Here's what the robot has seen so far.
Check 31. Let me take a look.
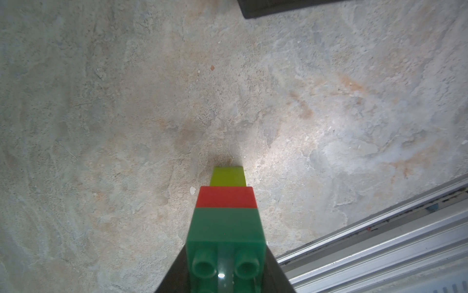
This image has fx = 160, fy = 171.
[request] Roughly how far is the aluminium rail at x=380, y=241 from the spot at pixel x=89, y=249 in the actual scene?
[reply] About 13.9 in, straight-line.
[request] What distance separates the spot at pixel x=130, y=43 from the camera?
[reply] Approximately 5.3 in.
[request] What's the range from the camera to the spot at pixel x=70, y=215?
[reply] Estimated at 7.5 in.
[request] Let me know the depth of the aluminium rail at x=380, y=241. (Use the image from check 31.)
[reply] I'd say 7.5 in.
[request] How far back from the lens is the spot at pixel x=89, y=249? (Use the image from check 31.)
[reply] Around 8.1 in.
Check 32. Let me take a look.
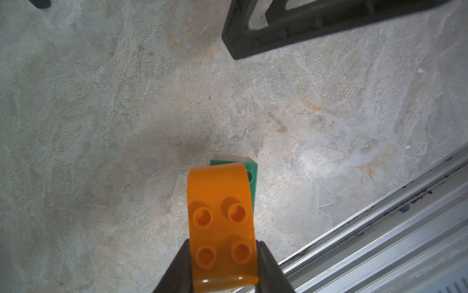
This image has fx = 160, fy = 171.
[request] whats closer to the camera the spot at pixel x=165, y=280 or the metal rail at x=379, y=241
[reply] The spot at pixel x=165, y=280 is closer.
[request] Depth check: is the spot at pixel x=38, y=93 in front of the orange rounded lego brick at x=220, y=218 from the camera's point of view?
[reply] No
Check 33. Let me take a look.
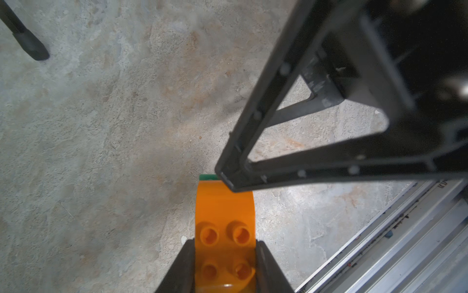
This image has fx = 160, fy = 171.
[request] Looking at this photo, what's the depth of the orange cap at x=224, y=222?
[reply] The depth is 3.0 in.
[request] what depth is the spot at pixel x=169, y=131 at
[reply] 7.7 in, roughly.
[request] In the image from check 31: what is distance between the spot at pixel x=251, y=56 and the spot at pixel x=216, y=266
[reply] Around 5.5 in, point to point.
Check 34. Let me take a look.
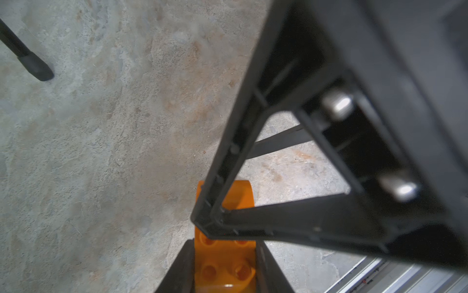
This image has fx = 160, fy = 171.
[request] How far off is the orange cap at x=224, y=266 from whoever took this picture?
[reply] The depth is 3.0 in.
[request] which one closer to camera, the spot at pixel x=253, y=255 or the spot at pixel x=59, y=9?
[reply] Should be the spot at pixel x=253, y=255.
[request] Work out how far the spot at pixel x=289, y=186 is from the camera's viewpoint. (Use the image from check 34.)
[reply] The spot at pixel x=289, y=186 sits about 7.5 in away.
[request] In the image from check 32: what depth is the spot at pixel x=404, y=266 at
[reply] Its depth is about 8.0 in.
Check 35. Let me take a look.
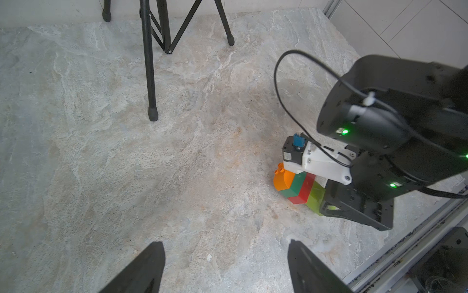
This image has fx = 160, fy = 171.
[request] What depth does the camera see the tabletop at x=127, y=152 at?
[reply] Around 11.5 in.
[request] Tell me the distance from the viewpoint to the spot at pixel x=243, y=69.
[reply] Estimated at 16.8 in.
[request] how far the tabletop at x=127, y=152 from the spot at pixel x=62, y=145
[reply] I'd say 4.0 in.
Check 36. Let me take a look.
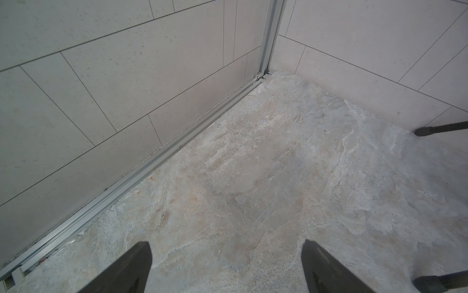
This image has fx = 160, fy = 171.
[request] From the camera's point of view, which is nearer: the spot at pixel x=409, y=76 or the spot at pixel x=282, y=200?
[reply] The spot at pixel x=282, y=200 is in front.
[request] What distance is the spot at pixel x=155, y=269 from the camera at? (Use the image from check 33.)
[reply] Somewhere near 7.3 in.
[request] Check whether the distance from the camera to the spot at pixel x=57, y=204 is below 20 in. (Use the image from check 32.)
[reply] Yes
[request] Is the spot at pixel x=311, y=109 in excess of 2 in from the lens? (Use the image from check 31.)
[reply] Yes
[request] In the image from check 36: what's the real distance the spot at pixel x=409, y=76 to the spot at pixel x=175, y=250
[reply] I'd say 20.2 in.
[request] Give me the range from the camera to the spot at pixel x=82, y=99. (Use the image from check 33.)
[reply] Roughly 7.4 in.
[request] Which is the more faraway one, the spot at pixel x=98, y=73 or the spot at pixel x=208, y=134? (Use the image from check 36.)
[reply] The spot at pixel x=208, y=134 sits farther back.
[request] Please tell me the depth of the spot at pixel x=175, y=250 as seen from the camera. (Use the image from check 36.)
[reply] Its depth is about 8.7 in.
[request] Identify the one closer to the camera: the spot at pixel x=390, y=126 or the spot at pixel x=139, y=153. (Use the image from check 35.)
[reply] The spot at pixel x=390, y=126, by the look of it.
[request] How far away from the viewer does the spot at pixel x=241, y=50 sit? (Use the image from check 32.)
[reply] It's 3.7 in away.
